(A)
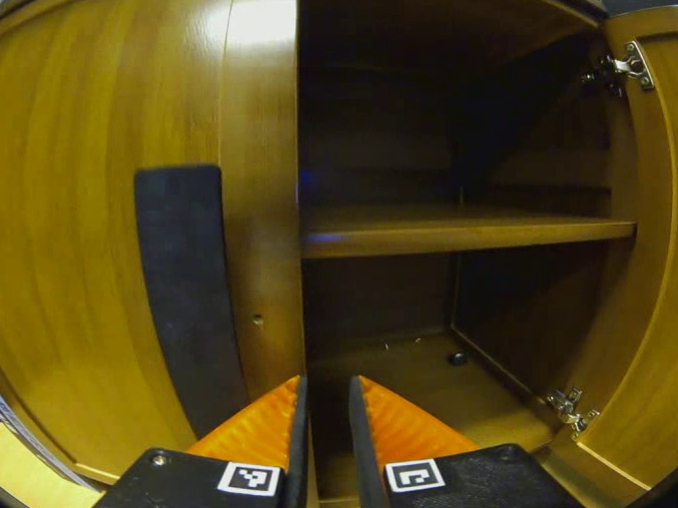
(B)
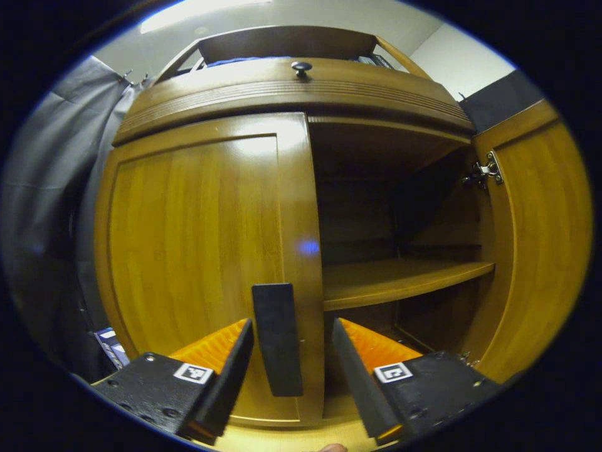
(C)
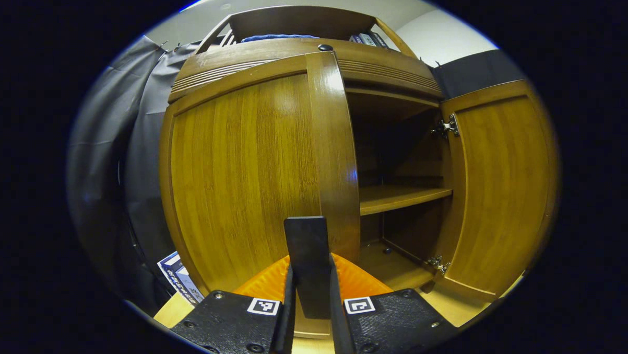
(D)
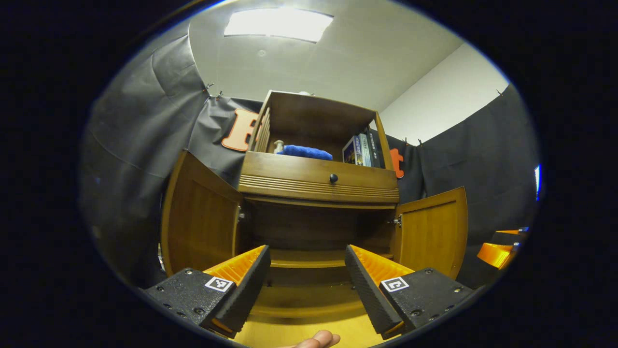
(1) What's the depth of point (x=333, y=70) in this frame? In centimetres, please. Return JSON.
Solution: {"answer_cm": 154.9}
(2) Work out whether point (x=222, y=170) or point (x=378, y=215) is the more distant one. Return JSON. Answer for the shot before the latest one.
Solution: {"answer": "point (x=378, y=215)"}
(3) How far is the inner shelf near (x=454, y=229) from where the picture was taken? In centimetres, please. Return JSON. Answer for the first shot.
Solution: {"answer_cm": 14.3}
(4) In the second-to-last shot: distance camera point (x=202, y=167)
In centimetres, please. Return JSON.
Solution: {"answer_cm": 15.1}
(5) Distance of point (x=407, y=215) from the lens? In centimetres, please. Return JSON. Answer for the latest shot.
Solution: {"answer_cm": 41.0}
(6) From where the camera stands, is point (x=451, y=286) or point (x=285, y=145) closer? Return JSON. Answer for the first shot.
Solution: {"answer": "point (x=285, y=145)"}
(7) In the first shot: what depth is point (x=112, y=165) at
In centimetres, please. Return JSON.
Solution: {"answer_cm": 10.6}
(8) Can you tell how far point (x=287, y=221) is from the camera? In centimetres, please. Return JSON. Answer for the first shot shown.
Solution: {"answer_cm": 12.2}
